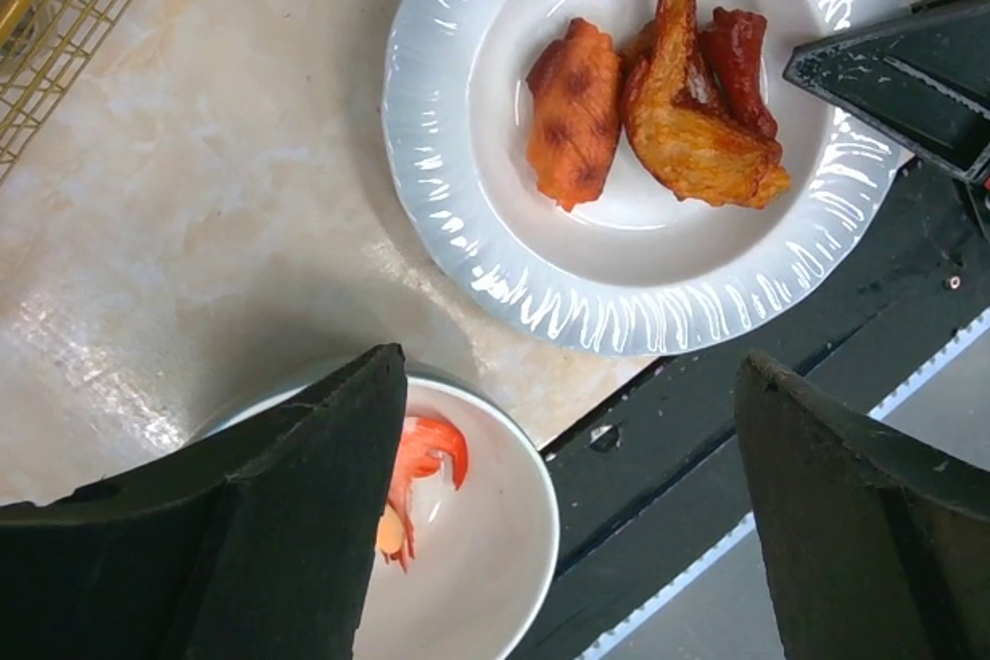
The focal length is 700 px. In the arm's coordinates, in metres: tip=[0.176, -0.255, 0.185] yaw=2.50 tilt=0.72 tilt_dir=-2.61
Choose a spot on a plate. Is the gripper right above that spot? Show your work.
Plate: pixel (649, 274)
Going straight down, the gripper lands at: (446, 254)
Error right in the image ≈ 0.090 m
Error up in the image ≈ -0.013 m
Image right, in the arm's axes = (cos(yaw), sin(yaw)) = (cos(2.50), sin(2.50)) = (-0.801, 0.598)
Image up, in the arm's axes = (-sin(yaw), cos(yaw)) = (-0.598, -0.801)
Move = error right × image right + error up × image up = 0.090 × (-0.801, 0.598) + (-0.013) × (-0.598, -0.801) = (-0.064, 0.064) m
Goal = tip + move = (0.176, -0.255) + (-0.064, 0.064) = (0.112, -0.191) m
Distance to move = √((-0.064)² + 0.064²) = 0.091 m
Lined up (within 0.02 m)? 0.091 ≥ 0.02, so no
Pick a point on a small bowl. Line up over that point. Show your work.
Small bowl: pixel (449, 612)
Going straight down, the gripper lands at: (446, 254)
Error right in the image ≈ -0.005 m
Error up in the image ≈ -0.159 m
Image right, in the arm's axes = (cos(yaw), sin(yaw)) = (cos(2.50), sin(2.50)) = (-0.801, 0.598)
Image up, in the arm's axes = (-sin(yaw), cos(yaw)) = (-0.598, -0.801)
Move = error right × image right + error up × image up = -0.005 × (-0.801, 0.598) + (-0.159) × (-0.598, -0.801) = (0.099, 0.124) m
Goal = tip + move = (0.176, -0.255) + (0.099, 0.124) = (0.275, -0.131) m
Distance to move = √(0.099² + 0.124²) = 0.159 m
Lined up already (within 0.02 m)? 0.159 ≥ 0.02, so no
